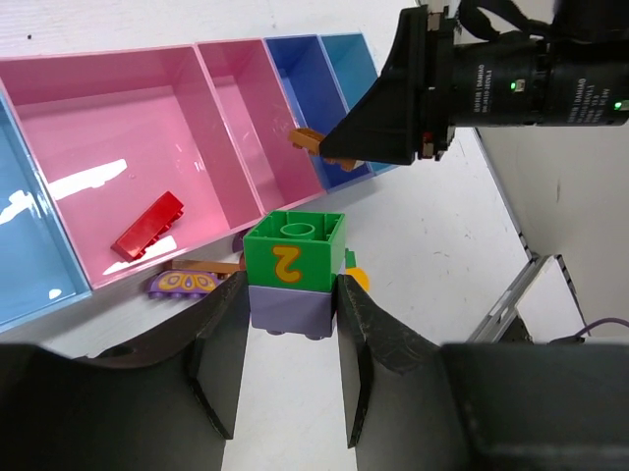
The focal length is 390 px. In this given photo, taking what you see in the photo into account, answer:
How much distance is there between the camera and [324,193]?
0.385 metres

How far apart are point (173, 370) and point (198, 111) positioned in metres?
0.341

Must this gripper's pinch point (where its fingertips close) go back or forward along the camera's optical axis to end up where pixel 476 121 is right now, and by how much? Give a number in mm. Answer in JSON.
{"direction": "forward", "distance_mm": 117}

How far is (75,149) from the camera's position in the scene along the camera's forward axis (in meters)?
0.331

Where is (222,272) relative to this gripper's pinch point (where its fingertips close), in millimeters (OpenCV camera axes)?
(-73, 14, 211)

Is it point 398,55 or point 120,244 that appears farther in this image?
point 120,244

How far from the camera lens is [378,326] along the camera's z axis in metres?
0.092

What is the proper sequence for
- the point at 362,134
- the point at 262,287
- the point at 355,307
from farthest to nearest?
the point at 362,134, the point at 262,287, the point at 355,307

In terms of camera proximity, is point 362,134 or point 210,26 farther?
point 210,26

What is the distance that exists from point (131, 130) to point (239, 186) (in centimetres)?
11.6

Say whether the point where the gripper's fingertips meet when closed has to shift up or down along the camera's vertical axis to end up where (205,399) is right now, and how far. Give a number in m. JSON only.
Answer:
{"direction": "down", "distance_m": 0.019}

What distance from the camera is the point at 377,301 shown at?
19.76 inches

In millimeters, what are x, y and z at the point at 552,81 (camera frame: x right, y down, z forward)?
(150, -96, 232)

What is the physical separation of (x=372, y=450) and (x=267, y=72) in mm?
376

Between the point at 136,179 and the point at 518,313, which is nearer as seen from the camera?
the point at 136,179

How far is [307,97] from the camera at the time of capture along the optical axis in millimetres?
461

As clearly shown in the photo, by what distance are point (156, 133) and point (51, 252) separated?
14.3cm

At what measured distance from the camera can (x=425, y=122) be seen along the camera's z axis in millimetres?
270

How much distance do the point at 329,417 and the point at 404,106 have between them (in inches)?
13.37

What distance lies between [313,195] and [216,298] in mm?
271

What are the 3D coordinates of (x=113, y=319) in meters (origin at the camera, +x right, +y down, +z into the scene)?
(-0.167, 0.069, 0.330)

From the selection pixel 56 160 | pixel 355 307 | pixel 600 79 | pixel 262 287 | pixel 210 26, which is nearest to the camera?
pixel 355 307

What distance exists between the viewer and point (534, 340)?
2.262ft

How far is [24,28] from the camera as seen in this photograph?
1.075 feet

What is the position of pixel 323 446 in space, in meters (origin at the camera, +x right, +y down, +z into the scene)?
(0.018, 0.230, 0.423)

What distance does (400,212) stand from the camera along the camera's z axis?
55.4cm

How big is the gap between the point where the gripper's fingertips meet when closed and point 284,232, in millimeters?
20
